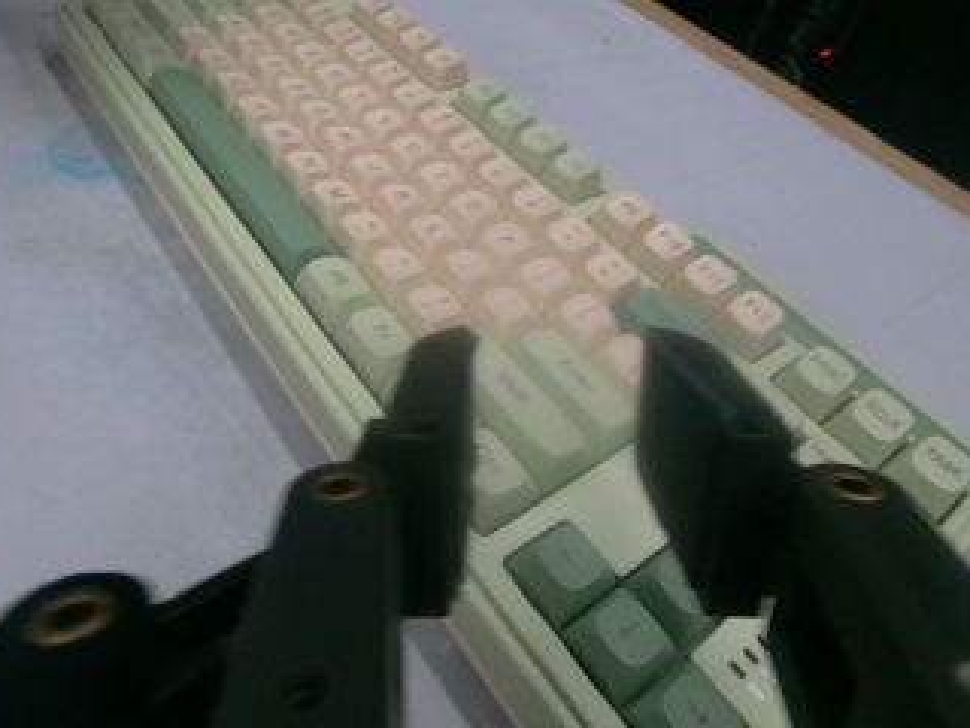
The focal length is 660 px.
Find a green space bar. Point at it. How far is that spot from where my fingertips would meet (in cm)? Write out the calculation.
Where the fingertips would meet: pixel (556, 414), depth ≈ 11.2 cm
Green space bar: pixel (280, 222), depth ≈ 19.7 cm
Ahead = object depth − fingertip depth = 19.7 − 11.2 = 8.5 cm
Right of the fingertips ≈ -7.6 cm
Down from the fingertips ≈ -5.1 cm
Distance = √(ahead² + right² + down²) = √(8.5² + (-7.6)² + (-5.1)²) = 12.5 cm
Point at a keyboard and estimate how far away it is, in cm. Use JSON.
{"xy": [392, 210], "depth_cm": 21.1}
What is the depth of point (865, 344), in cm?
27.2
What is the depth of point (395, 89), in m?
0.257
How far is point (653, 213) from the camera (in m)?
0.225
